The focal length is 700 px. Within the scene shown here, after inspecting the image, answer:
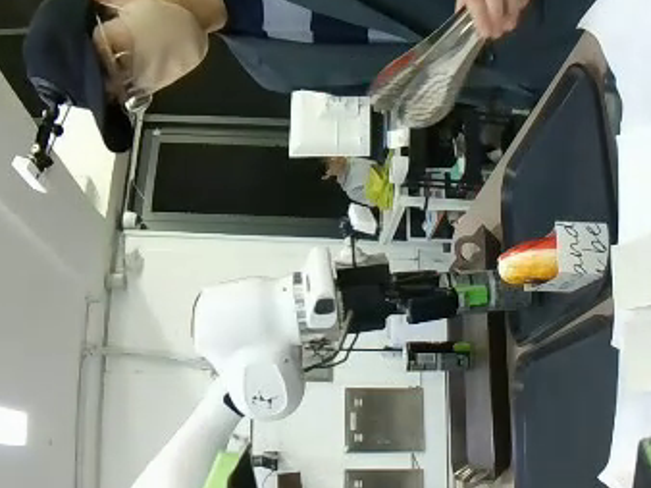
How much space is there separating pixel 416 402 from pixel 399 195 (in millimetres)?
1392

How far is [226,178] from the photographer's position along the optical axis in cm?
420.7

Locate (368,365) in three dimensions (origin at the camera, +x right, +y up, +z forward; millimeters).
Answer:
(236, -681, 3878)

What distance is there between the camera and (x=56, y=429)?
3177 millimetres

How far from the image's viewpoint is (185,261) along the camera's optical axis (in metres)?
4.029

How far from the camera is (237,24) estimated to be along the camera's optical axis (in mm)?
874

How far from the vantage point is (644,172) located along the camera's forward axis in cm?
51.7

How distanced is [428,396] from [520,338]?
3052 mm

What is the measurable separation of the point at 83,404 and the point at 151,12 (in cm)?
309.9

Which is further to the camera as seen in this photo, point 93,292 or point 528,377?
point 93,292

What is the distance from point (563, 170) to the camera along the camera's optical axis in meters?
0.759

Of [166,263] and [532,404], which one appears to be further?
[166,263]

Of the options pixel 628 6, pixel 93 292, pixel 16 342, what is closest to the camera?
pixel 628 6

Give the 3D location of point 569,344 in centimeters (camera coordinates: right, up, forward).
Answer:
(26.2, -10.9, 71.8)

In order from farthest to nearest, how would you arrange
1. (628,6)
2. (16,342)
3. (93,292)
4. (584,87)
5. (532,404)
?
(93,292), (16,342), (532,404), (584,87), (628,6)

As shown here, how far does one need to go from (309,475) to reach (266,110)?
2194 millimetres

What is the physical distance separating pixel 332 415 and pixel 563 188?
322.4 cm

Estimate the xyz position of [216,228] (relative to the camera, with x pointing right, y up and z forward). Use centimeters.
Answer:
(-64.4, 9.1, 408.3)

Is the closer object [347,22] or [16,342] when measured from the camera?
[347,22]

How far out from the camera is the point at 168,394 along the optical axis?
3804 mm

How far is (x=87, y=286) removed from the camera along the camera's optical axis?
3.614 metres

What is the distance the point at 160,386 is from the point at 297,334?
322.3 cm

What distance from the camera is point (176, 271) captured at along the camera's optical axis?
4.008 metres
